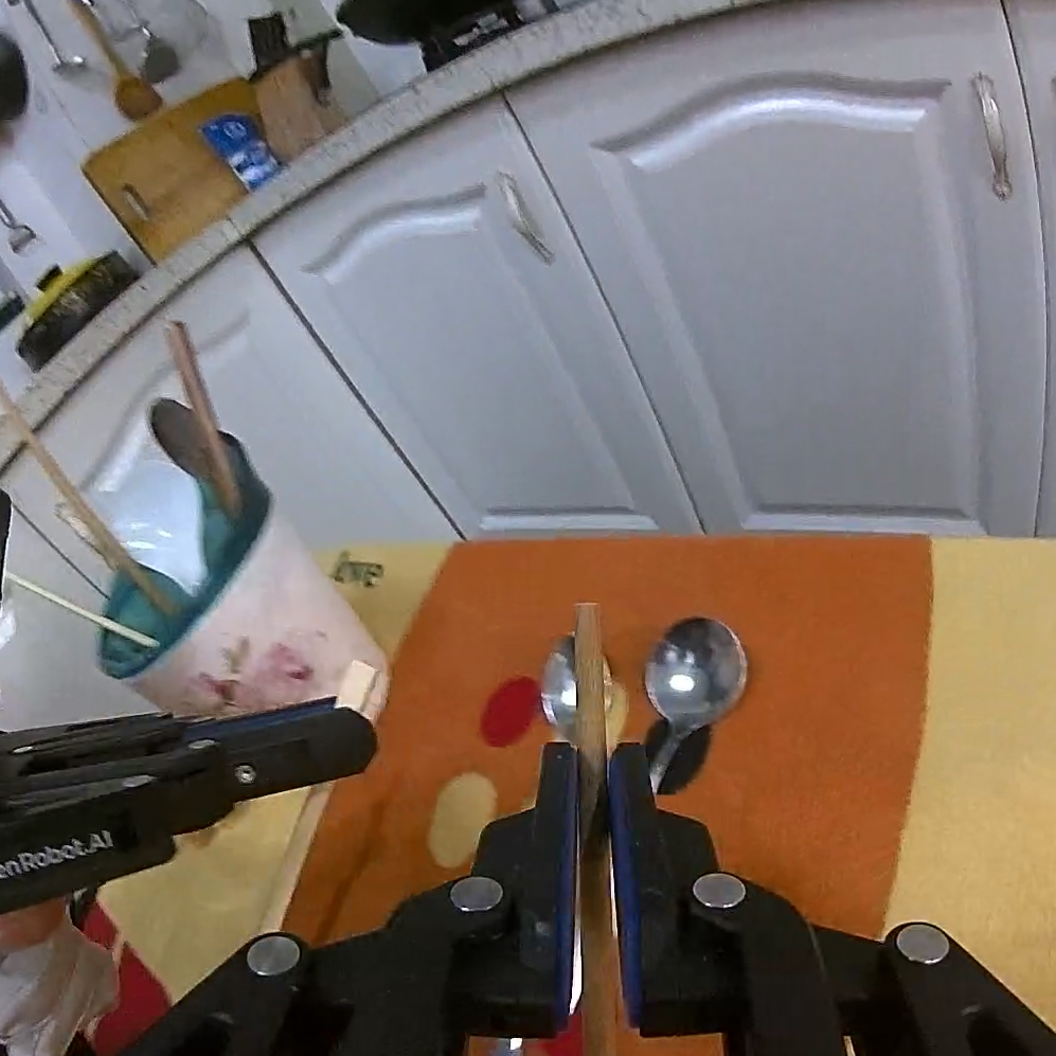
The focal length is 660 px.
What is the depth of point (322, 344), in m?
0.842
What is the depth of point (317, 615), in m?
0.278
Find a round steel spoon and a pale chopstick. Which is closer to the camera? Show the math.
Round steel spoon: at (698, 666), depth ≈ 23.6 cm
Pale chopstick: at (127, 632), depth ≈ 26.4 cm
Depths: 23.6 < 26.4
Answer: round steel spoon
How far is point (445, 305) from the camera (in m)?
0.712
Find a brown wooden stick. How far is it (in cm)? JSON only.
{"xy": [109, 547], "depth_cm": 27.6}
